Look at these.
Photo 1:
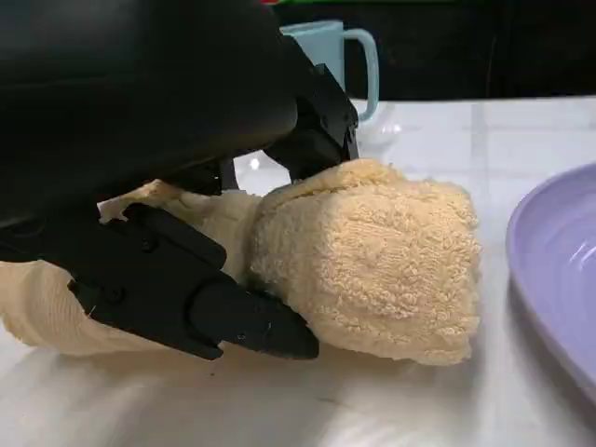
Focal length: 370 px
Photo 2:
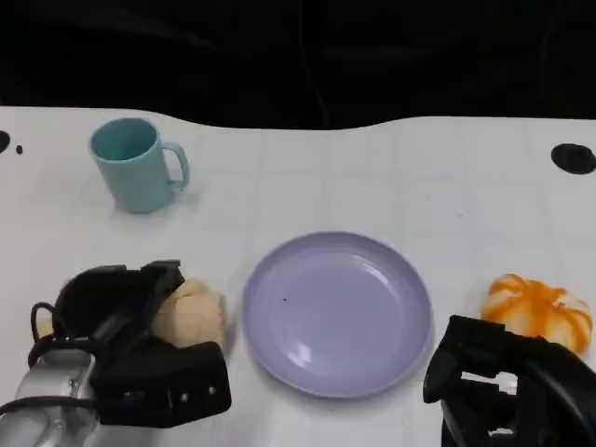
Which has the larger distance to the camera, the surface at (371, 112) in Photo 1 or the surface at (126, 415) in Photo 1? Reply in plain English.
The surface at (371, 112) in Photo 1 is the farther one.
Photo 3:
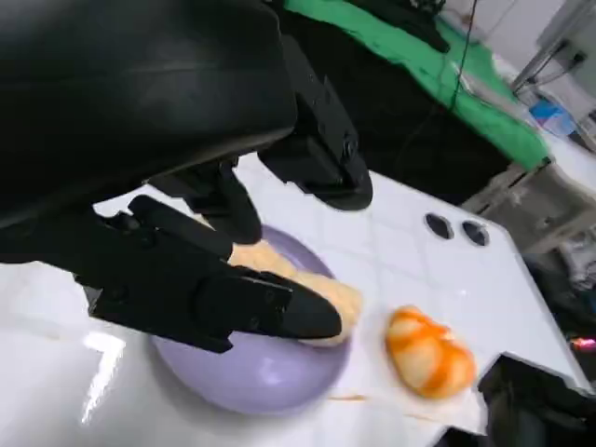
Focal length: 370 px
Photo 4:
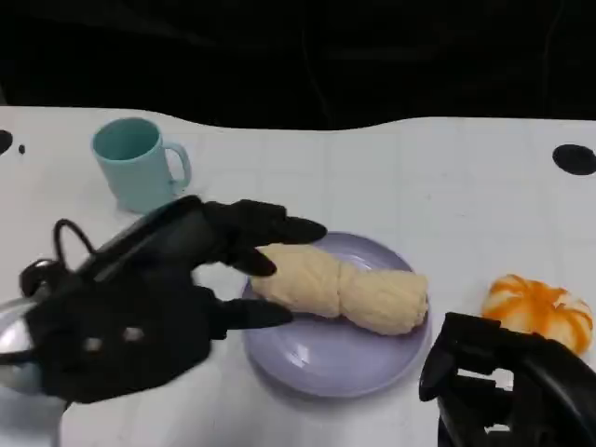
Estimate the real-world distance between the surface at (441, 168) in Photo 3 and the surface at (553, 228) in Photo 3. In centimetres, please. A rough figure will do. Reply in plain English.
Close to 39 cm.
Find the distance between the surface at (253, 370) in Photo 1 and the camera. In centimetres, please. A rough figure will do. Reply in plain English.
Its depth is about 14 cm.
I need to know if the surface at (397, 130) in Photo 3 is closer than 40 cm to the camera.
No.
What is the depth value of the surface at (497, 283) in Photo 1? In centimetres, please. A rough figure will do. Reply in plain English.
It's 16 cm away.
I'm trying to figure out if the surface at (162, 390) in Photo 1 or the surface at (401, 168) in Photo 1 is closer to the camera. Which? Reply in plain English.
The closer one is the surface at (162, 390) in Photo 1.
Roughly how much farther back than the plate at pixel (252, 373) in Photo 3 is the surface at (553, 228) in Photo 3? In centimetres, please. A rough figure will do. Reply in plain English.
The surface at (553, 228) in Photo 3 sits 71 cm further back.
